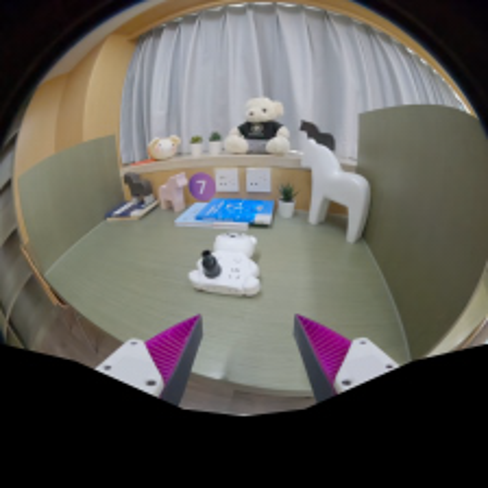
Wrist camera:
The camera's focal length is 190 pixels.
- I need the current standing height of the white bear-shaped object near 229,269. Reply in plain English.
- In this pose, the height of the white bear-shaped object near 229,269 is 7.3cm.
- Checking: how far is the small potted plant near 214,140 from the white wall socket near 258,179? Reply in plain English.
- The small potted plant near 214,140 and the white wall socket near 258,179 sit about 26.6cm from each other.
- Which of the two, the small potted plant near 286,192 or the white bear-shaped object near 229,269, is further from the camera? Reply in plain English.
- Of the pair the small potted plant near 286,192 and the white bear-shaped object near 229,269, the one farther out is the small potted plant.
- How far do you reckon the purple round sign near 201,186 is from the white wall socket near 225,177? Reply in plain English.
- The 3D distance between the purple round sign near 201,186 and the white wall socket near 225,177 comes to 10.7cm.
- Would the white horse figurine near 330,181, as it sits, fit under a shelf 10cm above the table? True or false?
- False
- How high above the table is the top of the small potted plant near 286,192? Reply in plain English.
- The top of the small potted plant near 286,192 is 9.9cm above the table.
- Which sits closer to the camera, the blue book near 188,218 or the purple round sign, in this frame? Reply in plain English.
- In the comparison between the blue book near 188,218 and the purple round sign, the closer to the camera is the blue book.
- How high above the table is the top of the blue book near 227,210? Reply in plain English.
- The top of the blue book near 227,210 is 3.2cm above the table.
